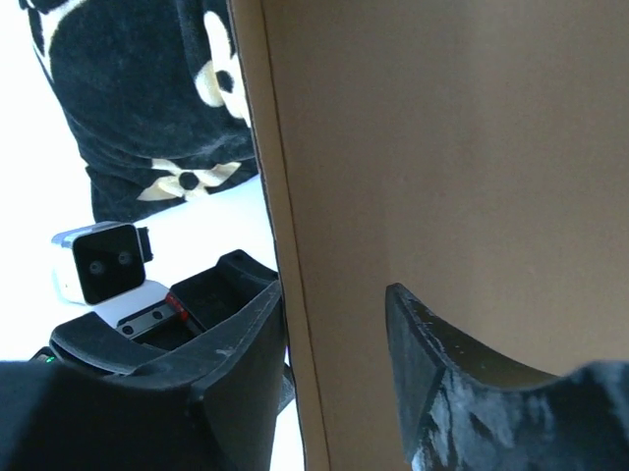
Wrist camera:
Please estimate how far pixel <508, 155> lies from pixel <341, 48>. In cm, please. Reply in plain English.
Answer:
I get 8.0 centimeters.
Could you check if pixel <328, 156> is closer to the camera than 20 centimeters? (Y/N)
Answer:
Y
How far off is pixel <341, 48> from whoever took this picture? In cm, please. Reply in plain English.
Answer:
Pixel <341, 48> sits about 15.9 centimeters away.
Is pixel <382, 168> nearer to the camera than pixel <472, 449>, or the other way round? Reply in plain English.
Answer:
Pixel <472, 449> is nearer the lens.
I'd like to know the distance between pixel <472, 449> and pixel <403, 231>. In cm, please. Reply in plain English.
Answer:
Just about 12.2 centimeters.
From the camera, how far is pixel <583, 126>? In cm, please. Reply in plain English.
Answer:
Pixel <583, 126> sits about 16.6 centimeters away.
